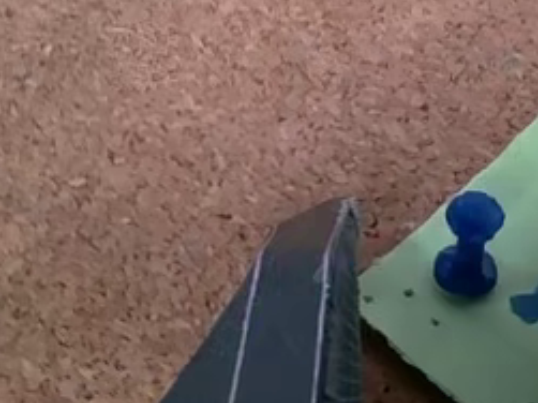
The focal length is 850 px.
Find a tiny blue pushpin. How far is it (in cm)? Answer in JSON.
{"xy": [466, 273], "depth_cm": 10.0}
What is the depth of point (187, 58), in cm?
12.9
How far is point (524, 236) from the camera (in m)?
0.106
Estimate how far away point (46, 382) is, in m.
0.099
